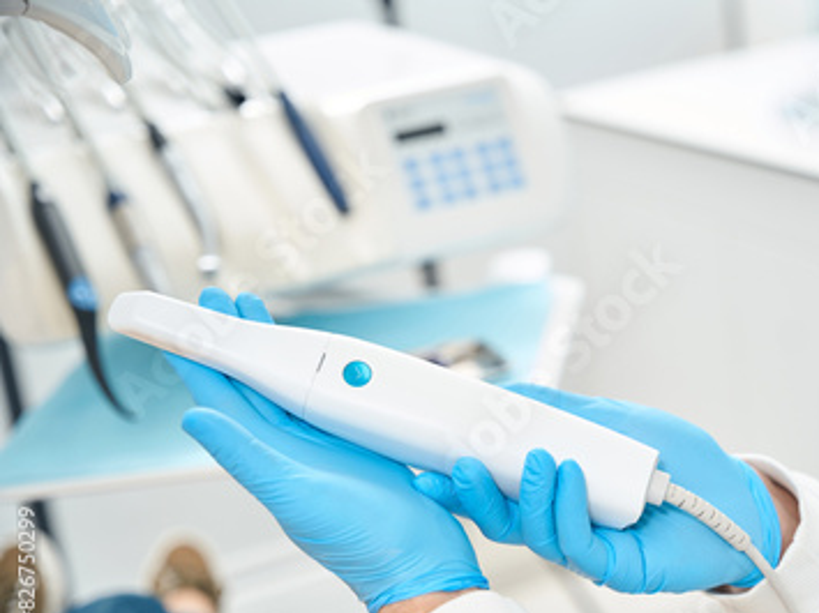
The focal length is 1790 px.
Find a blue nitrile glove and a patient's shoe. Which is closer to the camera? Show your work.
Blue nitrile glove: at (649, 538), depth ≈ 90.4 cm
Patient's shoe: at (188, 584), depth ≈ 157.7 cm
Comparison: 90.4 < 157.7
Closer: blue nitrile glove
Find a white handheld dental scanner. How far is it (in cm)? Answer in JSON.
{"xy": [400, 402], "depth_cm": 84.0}
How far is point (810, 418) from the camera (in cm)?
135.8
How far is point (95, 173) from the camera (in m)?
1.21
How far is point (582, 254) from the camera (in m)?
1.79
